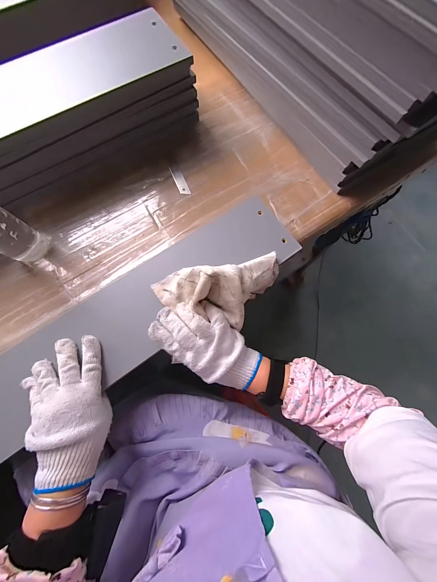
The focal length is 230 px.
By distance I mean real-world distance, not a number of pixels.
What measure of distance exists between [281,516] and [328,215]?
42.0 centimetres

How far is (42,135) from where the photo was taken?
0.35 metres

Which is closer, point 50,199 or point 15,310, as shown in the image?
point 15,310

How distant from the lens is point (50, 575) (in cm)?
21.3

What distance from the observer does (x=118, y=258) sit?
38.2 centimetres

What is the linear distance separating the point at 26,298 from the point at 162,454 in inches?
12.64

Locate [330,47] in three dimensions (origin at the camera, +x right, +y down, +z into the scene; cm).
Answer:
(15.5, -33.5, 31.2)

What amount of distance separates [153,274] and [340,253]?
3.706 feet

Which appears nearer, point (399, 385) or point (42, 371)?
point (42, 371)

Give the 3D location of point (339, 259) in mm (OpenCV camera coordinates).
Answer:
(688, -177, 1284)

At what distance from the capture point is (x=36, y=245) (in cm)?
36.5

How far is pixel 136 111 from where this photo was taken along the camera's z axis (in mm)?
395

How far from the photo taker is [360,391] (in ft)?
0.96

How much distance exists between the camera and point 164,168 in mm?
426

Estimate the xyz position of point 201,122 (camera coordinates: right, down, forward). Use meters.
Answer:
(-0.035, -0.343, 0.459)

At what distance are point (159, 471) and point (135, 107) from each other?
0.60 m

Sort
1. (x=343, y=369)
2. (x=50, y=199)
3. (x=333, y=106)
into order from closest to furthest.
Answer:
1. (x=333, y=106)
2. (x=50, y=199)
3. (x=343, y=369)

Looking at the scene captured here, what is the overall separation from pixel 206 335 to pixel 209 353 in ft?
0.08

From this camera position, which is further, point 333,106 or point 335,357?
point 335,357

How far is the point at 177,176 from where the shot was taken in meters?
0.42

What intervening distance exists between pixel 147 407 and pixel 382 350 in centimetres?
124.4

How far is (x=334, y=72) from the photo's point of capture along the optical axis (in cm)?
32.4

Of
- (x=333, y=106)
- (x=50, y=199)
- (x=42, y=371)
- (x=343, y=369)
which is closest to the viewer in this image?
(x=42, y=371)
